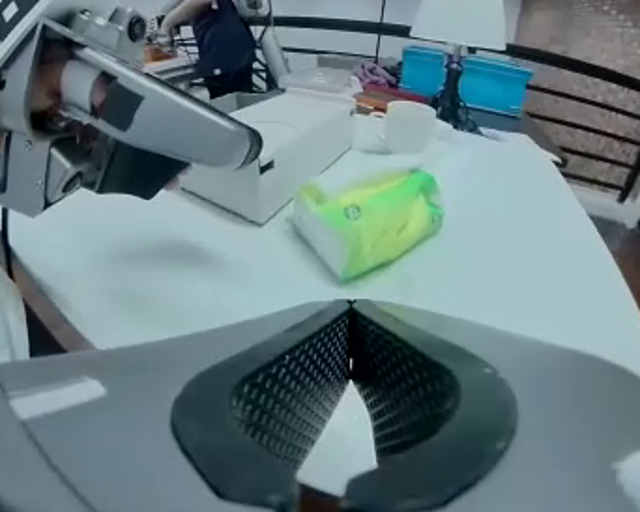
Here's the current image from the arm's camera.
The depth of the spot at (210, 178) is 0.307 metres.
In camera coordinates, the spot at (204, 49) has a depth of 0.954 metres.
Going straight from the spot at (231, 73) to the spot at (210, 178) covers 1.053 metres.
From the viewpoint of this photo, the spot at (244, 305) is 0.245 metres away.
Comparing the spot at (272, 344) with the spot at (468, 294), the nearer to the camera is the spot at (272, 344).
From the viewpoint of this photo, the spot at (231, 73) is 1.048 metres away.
